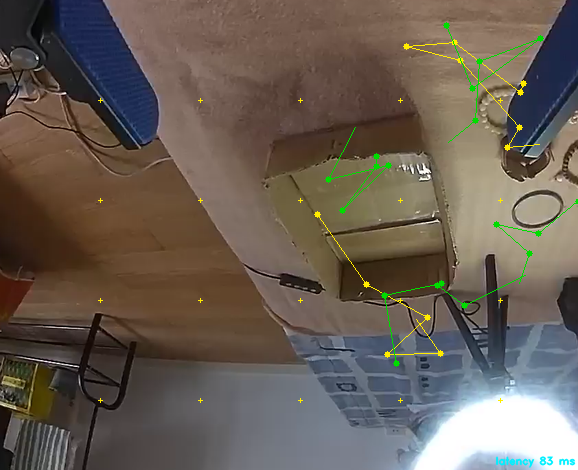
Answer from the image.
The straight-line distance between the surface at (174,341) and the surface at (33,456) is 97 cm.
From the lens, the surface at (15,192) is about 112 cm away.
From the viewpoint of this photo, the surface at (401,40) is 33 cm away.
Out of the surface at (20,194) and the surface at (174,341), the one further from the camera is the surface at (174,341).
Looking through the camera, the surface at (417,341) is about 86 cm away.
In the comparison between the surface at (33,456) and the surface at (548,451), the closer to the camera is the surface at (548,451).
